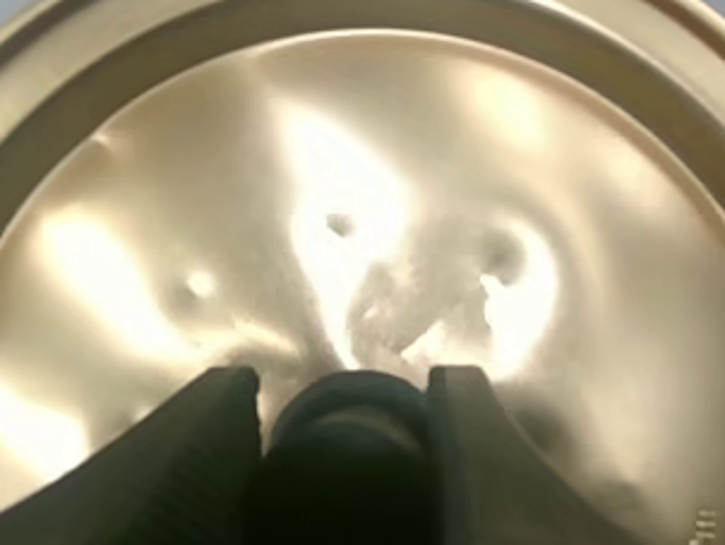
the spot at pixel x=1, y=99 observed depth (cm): 15.5
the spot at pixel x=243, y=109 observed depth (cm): 15.8
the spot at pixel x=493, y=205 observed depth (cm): 15.3
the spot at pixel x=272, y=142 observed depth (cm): 15.7
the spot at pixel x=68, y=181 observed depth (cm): 16.1
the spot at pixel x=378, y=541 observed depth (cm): 11.5
